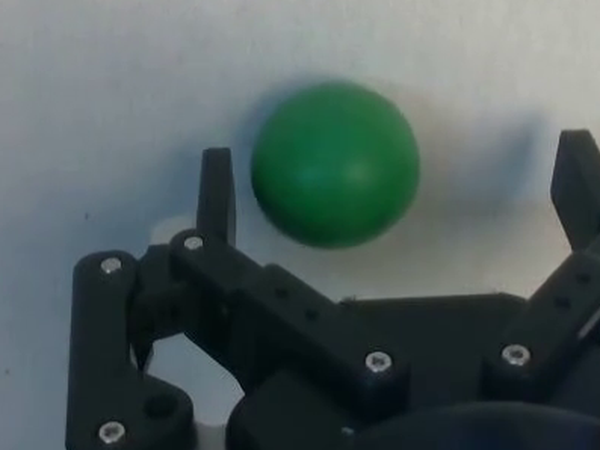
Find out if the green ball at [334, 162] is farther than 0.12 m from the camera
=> yep
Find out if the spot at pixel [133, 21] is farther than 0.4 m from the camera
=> nope
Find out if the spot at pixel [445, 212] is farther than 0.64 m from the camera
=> nope
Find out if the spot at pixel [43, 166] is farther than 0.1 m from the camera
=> yep
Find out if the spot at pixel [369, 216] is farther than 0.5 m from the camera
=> nope
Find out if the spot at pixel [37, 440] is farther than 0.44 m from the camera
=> nope
